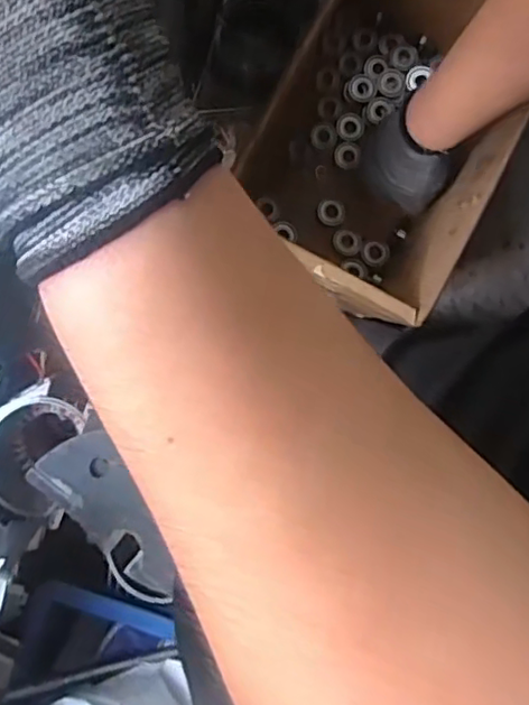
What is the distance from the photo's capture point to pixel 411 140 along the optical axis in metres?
0.536

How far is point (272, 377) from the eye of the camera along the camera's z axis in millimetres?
150

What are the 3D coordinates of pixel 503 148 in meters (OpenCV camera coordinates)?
(0.201, -0.176, 0.544)

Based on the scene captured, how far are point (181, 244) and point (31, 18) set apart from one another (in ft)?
0.173

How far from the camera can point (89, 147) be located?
0.119m

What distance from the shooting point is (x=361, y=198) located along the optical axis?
69.6 cm

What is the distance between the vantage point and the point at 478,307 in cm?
73.0

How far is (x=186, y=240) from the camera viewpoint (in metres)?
0.133

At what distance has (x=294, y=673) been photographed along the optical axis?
173 mm

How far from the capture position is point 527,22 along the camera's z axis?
1.276 ft

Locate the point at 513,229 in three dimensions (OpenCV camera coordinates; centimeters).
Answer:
(27.5, -14.6, 74.1)

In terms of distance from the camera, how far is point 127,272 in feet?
0.426

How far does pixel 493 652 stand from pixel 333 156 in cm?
58.4

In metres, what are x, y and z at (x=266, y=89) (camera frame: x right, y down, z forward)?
(0.002, -0.284, 0.658)
